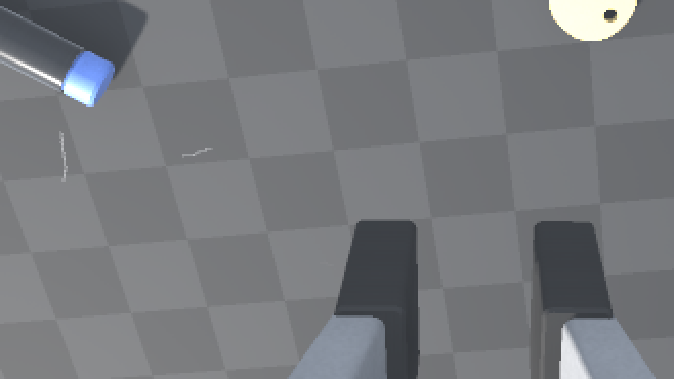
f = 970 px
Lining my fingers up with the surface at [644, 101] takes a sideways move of 4.9 cm right.
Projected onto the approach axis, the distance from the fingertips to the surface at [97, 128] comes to 14.2 cm.
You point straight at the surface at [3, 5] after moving 13.8 cm left and 0.8 cm up.
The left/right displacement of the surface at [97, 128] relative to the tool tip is 11.8 cm left.
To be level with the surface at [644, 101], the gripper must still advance 13.7 cm.
